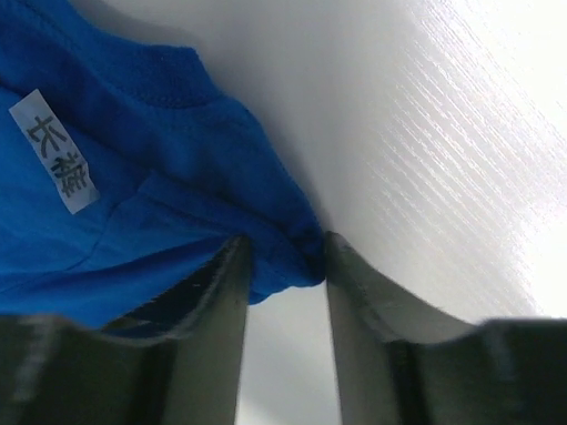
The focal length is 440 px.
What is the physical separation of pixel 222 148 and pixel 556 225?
0.348 ft

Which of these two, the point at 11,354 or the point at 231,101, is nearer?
the point at 11,354

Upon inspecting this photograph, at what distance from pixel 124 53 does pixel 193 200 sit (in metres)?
0.050

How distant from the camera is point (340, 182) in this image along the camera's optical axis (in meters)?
0.138

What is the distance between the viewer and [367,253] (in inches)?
5.99

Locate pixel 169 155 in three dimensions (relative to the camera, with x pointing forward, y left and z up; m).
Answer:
(0.142, 0.038, 0.019)

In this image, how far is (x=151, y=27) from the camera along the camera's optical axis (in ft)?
0.403

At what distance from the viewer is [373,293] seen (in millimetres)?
92

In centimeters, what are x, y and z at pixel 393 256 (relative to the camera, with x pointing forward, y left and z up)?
(15.1, -3.8, -1.5)

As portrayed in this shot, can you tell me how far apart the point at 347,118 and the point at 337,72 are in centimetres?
1.4

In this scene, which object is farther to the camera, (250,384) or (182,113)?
(250,384)

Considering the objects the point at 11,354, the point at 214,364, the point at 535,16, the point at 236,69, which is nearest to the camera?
the point at 11,354

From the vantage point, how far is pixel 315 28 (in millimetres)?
113

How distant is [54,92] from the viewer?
139 millimetres

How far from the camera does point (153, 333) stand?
0.231ft

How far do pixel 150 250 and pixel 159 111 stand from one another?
0.052m

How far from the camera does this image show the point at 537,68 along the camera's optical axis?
4.20 inches

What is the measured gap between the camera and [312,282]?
0.156m

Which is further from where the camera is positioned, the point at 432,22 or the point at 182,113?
the point at 182,113

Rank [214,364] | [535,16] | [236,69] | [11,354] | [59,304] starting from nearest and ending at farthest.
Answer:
[11,354] → [214,364] → [535,16] → [236,69] → [59,304]

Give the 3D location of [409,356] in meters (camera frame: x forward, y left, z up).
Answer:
(0.045, -0.013, -0.015)

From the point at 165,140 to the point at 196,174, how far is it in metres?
0.015
